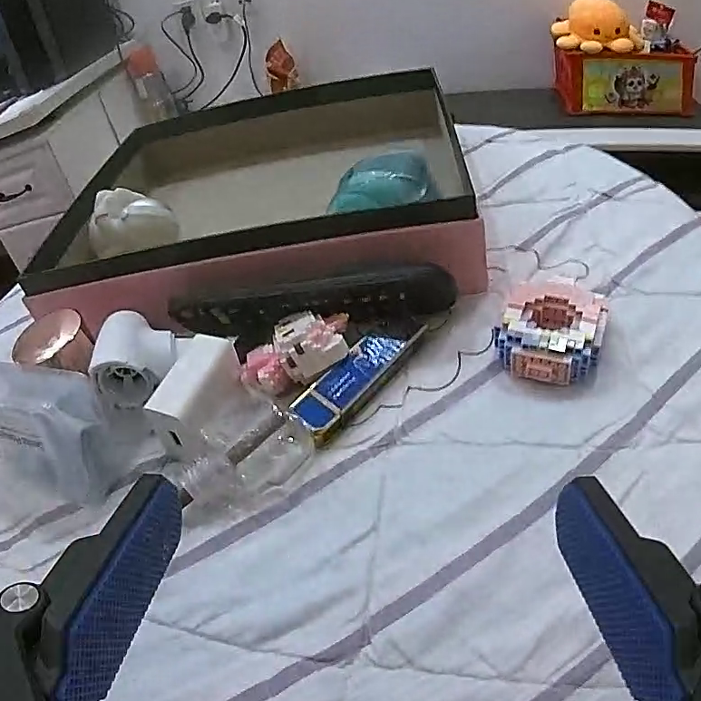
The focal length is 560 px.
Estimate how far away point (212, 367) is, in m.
0.25
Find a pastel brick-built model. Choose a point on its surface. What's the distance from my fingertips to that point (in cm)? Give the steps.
Where the fingertips would meet: at (370, 492), depth ≈ 12.9 cm
Pastel brick-built model: at (554, 324), depth ≈ 24.4 cm
Forward = object depth − fingertip depth = 24.4 − 12.9 = 11.5 cm
Right of the fingertips ≈ 8.5 cm
Down from the fingertips ≈ -4.3 cm
Total distance = √(forward² + right² + down²) = √(11.5² + 8.5² + (-4.3)²) = 14.9 cm
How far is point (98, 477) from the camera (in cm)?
23.2
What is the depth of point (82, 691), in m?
0.06
